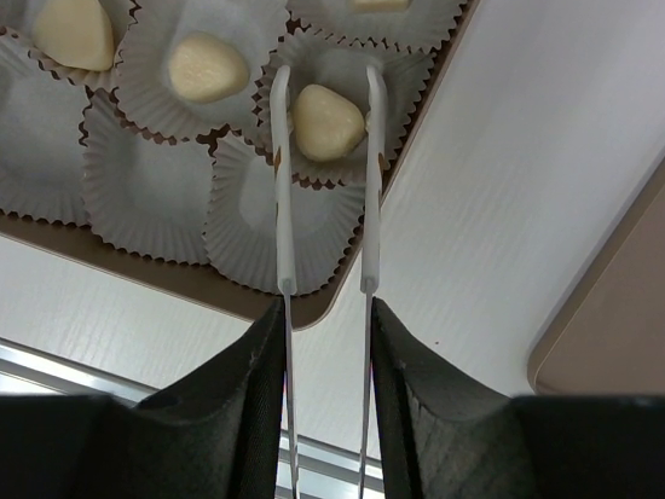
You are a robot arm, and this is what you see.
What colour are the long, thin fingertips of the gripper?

The fingertips are white.

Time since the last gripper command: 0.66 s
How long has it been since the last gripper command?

It has been 0.66 s since the last gripper command.

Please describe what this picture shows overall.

A gripper with two long fingers reaches over a box lined with fluted paper cups, with its fingertips on either side of a cream-coloured sweet. Some other cups hold similar pieces. The box sits on a pale surface, and a flat tan object with a rounded corner lies off to the right.

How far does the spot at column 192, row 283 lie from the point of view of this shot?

~0.208 meters

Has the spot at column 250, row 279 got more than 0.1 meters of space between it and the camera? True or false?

true

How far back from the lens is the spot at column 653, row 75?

~0.224 meters

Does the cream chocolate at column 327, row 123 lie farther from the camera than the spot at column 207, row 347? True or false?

false

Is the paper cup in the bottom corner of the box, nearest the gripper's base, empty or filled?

That paper cup is empty.

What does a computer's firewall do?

It filters network traffic to block unwanted connections.

